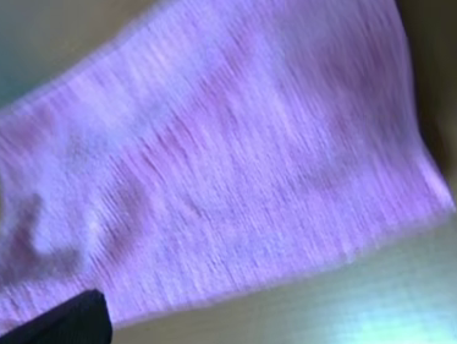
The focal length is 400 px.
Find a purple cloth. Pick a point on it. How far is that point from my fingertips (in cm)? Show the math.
Where the fingertips would meet: pixel (280, 322), depth ≈ 9.5 cm
Purple cloth: pixel (213, 160), depth ≈ 22.2 cm
Forward = object depth - fingertip depth = 22.2 - 9.5 = 12.7 cm
Right of the fingertips ≈ -3.8 cm
Down from the fingertips ≈ -4.4 cm
Total distance = √(forward² + right² + down²) = √(12.7² + (-3.8)² + (-4.4)²) = 14.0 cm
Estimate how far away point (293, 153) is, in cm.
19.8
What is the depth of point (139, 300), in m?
0.253
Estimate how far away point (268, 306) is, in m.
0.212
